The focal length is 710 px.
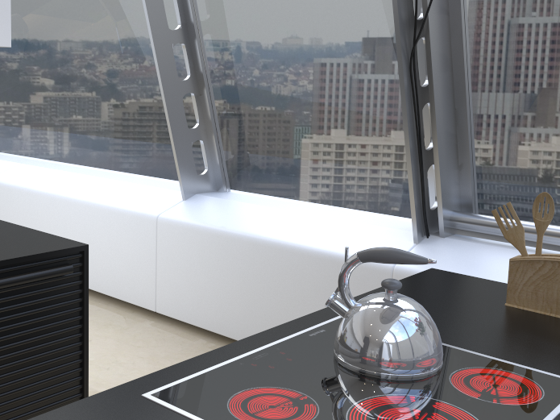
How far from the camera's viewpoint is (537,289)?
187cm

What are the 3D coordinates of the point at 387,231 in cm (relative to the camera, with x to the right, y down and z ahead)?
(52, 10, 349)

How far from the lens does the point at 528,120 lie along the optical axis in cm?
310

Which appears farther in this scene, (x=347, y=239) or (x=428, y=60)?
(x=347, y=239)

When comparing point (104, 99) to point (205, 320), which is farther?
point (104, 99)

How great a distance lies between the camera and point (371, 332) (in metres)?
1.43

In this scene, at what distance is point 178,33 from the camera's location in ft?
13.2

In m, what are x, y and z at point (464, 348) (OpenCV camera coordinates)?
(0.40, 0.30, 1.59)

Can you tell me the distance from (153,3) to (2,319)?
7.34 ft

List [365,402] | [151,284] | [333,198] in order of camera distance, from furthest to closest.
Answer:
[151,284], [333,198], [365,402]

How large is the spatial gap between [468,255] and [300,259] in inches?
30.9

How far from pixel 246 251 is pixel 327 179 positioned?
0.61m

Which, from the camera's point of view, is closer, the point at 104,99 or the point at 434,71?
the point at 434,71

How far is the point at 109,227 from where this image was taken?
4.40 metres

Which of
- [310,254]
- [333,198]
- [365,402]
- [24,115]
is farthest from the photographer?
[24,115]

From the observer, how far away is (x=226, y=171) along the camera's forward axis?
4391 millimetres

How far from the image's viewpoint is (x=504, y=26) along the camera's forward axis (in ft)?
9.84

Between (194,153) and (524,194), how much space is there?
208cm

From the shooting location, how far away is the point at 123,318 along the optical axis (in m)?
4.25

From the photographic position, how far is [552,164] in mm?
3121

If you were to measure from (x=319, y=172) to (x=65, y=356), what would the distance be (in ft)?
6.36

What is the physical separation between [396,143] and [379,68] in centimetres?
38

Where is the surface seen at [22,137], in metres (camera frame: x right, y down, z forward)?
(-2.12, -0.60, 5.76)
